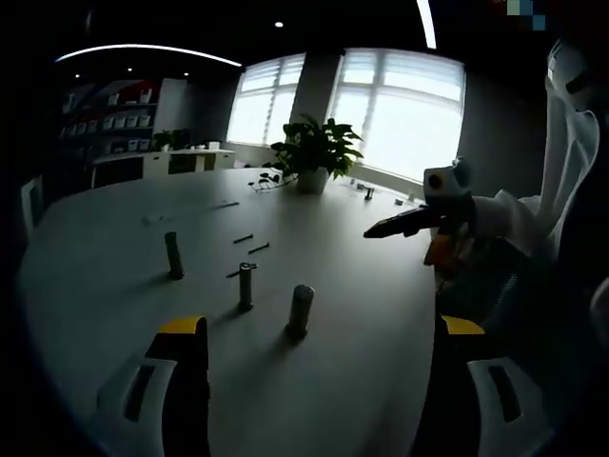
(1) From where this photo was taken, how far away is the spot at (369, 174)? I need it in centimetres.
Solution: Around 244.9 cm.
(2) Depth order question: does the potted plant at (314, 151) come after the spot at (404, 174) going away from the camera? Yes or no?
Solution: No.
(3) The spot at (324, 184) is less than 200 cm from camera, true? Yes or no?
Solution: Yes.
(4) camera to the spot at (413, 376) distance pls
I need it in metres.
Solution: Around 0.170 m.
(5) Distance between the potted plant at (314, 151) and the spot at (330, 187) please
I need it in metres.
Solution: Around 0.379 m.
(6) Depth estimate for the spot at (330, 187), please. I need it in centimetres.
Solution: Around 118.8 cm.
